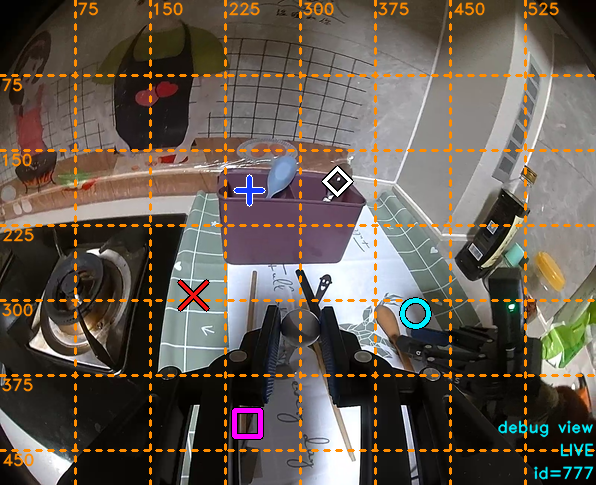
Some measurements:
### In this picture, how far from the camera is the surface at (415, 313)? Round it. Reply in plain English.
Roughly 12 inches from the viewpoint.

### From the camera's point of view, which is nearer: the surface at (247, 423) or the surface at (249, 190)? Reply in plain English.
The surface at (247, 423) is nearer.

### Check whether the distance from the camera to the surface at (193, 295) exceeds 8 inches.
yes

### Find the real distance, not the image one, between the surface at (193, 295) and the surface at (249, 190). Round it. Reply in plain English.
About 7 inches apart.

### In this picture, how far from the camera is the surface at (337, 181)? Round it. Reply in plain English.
About 13 inches.

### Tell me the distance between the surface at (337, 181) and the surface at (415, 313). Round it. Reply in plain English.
Looks like 9 inches.

